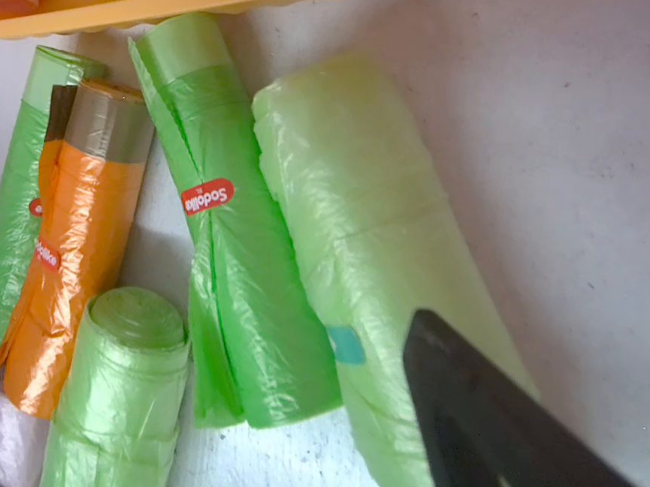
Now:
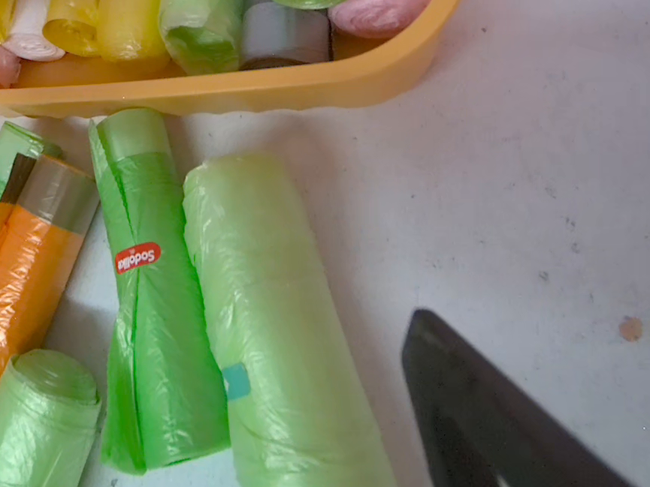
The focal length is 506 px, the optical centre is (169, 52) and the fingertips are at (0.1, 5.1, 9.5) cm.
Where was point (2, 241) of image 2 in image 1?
[56, 183]
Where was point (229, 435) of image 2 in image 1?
[341, 396]
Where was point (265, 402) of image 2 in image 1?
[387, 376]
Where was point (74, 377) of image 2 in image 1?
[157, 322]
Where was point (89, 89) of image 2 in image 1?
[121, 6]
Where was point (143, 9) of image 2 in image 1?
out of view
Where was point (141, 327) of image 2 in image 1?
[222, 278]
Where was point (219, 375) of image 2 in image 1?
[322, 330]
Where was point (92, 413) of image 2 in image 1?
[180, 358]
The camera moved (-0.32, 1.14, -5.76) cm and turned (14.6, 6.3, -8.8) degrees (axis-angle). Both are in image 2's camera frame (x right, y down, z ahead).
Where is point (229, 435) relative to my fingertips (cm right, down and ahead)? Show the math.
Match in image 1: (341, 396)
Lens distortion: small
Corrected for the turn = (341, 396) rotated by (-14.6, -6.3, 8.8) degrees = (239, 640)
Parallax in y = 640 - 435 = 205 px
Pixels from centre = 640 - 52 = 588 px
Depth = (focal length * move down - pixels from centre * move ahead) / parallax = (506 * 1.14 - 588 * (-5.76)) / 205 = (576.84 - (-3386.88)) / 205 = 3963.72 / 205 = 19.3 cm
Right of the camera ~ 2.3 cm
Down from the camera ~ 13.7 cm
Offset = (right, down, depth) - fingertips = (2.3, 13.7, 19.3) - (0.1, 5.1, 9.5) = (2.2, 8.6, 9.8) cm
Is that point where the fingertips would close? no
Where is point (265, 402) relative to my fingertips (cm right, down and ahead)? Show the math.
Match in image 1: (387, 376)
Lens distortion: small
Corrected for the turn = (387, 376) rotated by (-14.6, -6.3, 8.8) degrees = (295, 613)
Parallax in y = 613 - 402 = 211 px
Pixels from centre = 613 - 52 = 561 px
Depth = (focal length * move down - pixels from centre * move ahead) / parallax = (506 * 1.14 - 561 * (-5.76)) / 211 = (576.84 - (-3231.36)) / 211 = 3808.2 / 211 = 18.0 cm
Right of the camera ~ 3.5 cm
Down from the camera ~ 11.6 cm
Offset = (right, down, depth) - fingertips = (3.5, 11.6, 18.0) - (0.1, 5.1, 9.5) = (3.4, 6.5, 8.5) cm
Is that point where the fingertips would close? no
